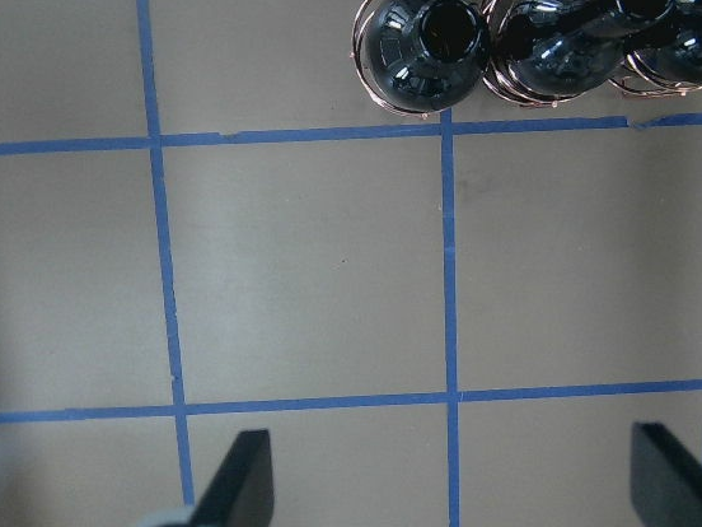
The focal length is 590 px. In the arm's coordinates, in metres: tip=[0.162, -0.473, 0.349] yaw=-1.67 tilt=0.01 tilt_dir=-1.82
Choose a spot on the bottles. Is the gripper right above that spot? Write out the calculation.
Bottles: pixel (419, 37)
Going straight down, the gripper lands at: (413, 250)
Gap right in the image ≈ -0.002 m
Gap up in the image ≈ 0.125 m
Image right, in the arm's axes = (cos(yaw), sin(yaw)) = (cos(-1.67), sin(-1.67)) = (-0.099, -0.995)
Image up, in the arm's axes = (-sin(yaw), cos(yaw)) = (0.995, -0.099)
Move = gap right × image right + gap up × image up = -0.002 × (-0.099, -0.995) + 0.125 × (0.995, -0.099) = (0.125, -0.010) m
Goal = tip + move = (0.162, -0.473) + (0.125, -0.010) = (0.287, -0.483) m
Length of the move = √(0.125² + (-0.010)²) = 0.125 m
Lined up (within 0.02 m)? 0.125 ≥ 0.02, so no
